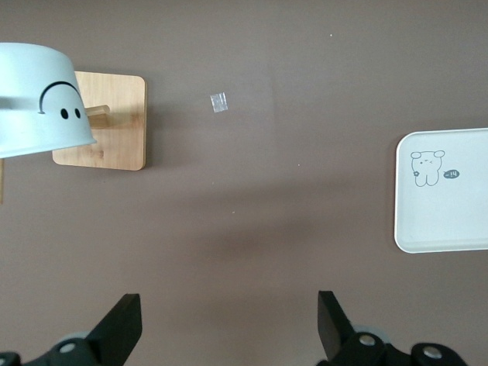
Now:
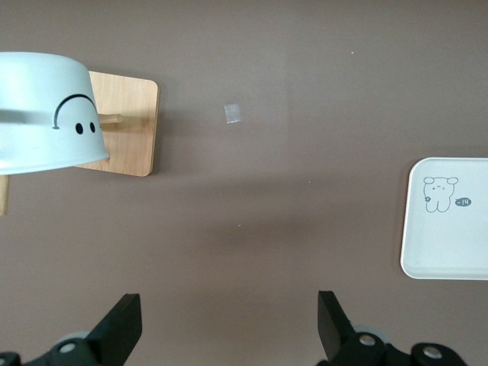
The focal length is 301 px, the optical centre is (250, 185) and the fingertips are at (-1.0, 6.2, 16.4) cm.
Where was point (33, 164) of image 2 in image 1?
[22, 147]
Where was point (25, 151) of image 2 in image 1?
[13, 135]
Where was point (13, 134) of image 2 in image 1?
[2, 120]
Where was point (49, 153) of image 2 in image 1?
[37, 137]
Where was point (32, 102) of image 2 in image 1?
[17, 89]
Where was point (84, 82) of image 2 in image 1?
[67, 71]
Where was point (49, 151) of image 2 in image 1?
[36, 135]
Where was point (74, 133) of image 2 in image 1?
[60, 118]
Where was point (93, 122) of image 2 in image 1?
[78, 108]
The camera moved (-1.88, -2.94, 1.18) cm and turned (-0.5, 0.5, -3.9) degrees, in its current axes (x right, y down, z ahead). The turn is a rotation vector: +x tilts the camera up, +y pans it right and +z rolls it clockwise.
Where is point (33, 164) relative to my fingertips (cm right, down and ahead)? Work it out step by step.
In image 1: (22, 147)
Lens distortion: small
Corrected for the turn = (22, 147) rotated by (0.5, -0.5, 3.9) degrees = (21, 128)
Shift in y = 128 - 164 = -36 px
Pixels from centre = 128 - 185 = -57 px
Depth = (focal length * move down - pixels from centre * move ahead) / shift = (301 * (-2.94) - (-57) * 1.18) / (-36) = (-884.94 - (-67.26)) / (-36) = -817.68 / (-36) = 22.7 cm
Right of the camera = (x - centre x) * depth / focal length = (33 - 250) * 22.7 / 301 = -16.4 cm
Down from the camera = (y - centre y) * depth / focal length = (164 - 185) * 22.7 / 301 = -1.6 cm
From the fingertips = (right, down, depth) - fingertips = (-16.4, -1.6, 22.7) - (-1.0, 6.2, 16.4) = (-15.4, -7.8, 6.3) cm
Would the fingertips close on that exact spot? no
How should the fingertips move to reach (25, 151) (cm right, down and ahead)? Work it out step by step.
In image 1: (13, 135)
Lens distortion: small
Corrected for the turn = (13, 135) rotated by (0.5, -0.5, 3.9) degrees = (12, 116)
Shift in y = 116 - 151 = -35 px
Pixels from centre = 116 - 185 = -69 px
Depth = (focal length * move down - pixels from centre * move ahead) / shift = (301 * (-2.94) - (-69) * 1.18) / (-35) = (-884.94 - (-81.42)) / (-35) = -803.52 / (-35) = 23.0 cm
Right of the camera: about -17.4 cm
Down from the camera: about -2.6 cm
From the fingertips = (right, down, depth) - fingertips = (-17.4, -2.6, 23.0) - (-1.0, 6.2, 16.4) = (-16.4, -8.8, 6.6) cm
Would the fingertips close on that exact spot? no
